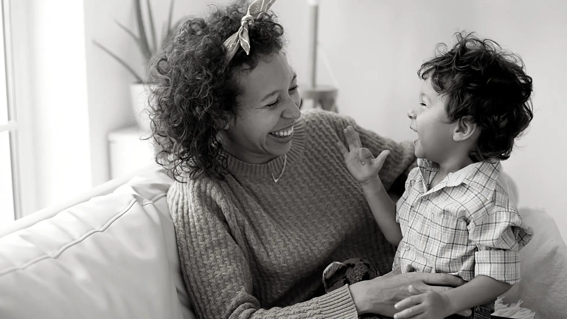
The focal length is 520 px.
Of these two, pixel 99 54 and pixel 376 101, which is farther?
pixel 376 101

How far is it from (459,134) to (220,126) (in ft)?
2.08

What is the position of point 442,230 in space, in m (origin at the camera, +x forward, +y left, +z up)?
(1.28, -0.39, -0.18)

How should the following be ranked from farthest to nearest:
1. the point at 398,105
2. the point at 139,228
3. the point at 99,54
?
the point at 398,105
the point at 99,54
the point at 139,228

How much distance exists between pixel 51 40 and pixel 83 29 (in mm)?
163

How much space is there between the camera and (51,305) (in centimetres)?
96

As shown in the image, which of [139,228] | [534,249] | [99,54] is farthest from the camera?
[99,54]

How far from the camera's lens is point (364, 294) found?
1.26 meters

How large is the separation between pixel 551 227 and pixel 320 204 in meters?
0.75

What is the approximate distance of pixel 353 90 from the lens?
10.7 feet

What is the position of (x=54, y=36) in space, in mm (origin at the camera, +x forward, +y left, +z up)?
(2402, 1067, 572)

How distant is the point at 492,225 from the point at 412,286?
24 centimetres

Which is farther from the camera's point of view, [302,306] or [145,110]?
[145,110]

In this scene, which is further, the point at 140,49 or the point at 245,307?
the point at 140,49

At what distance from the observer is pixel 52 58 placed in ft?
7.92

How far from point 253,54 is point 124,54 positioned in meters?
1.54

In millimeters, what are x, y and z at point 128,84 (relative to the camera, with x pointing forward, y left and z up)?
(2826, 849, 411)

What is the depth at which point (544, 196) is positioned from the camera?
271cm

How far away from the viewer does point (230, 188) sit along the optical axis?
4.83ft

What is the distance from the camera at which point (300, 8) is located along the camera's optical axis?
11.2 ft

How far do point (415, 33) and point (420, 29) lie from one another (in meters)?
0.04

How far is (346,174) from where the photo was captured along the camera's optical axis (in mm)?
1679

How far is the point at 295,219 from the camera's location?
152cm
